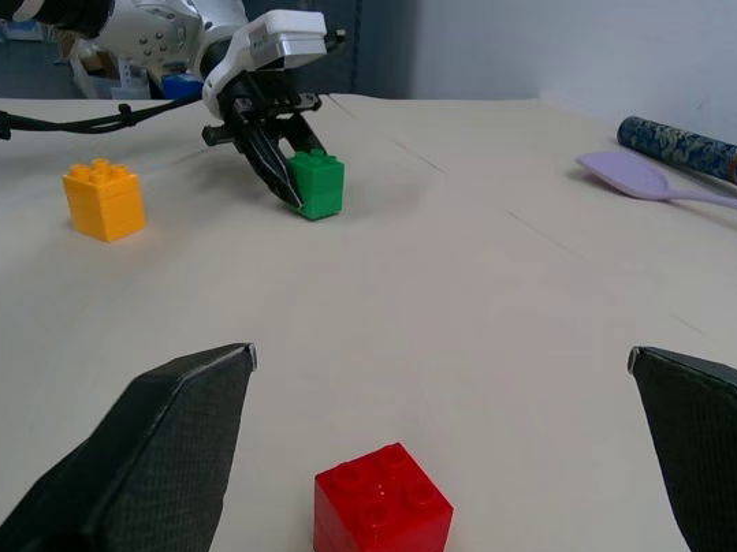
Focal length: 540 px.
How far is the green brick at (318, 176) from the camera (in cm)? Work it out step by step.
Real size ≈ 4.8 cm
Edge pixels: (313, 150), (326, 216)
Apparent size = √((326 − 313)² + (216 − 150)²) = 67 px
Depth = focal length × real size / apparent size = 540 × 4.8 / 67 = 38.7 cm
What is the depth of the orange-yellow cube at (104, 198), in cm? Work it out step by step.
Real size ≈ 4.8 cm
Edge pixels: (95, 160), (114, 239)
Apparent size = √((114 − 95)² + (239 − 160)²) = 81 px
Depth = focal length × real size / apparent size = 540 × 4.8 / 81 = 32.0 cm
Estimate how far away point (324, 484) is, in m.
0.155
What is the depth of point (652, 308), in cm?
34.4
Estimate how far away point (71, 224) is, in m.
0.344
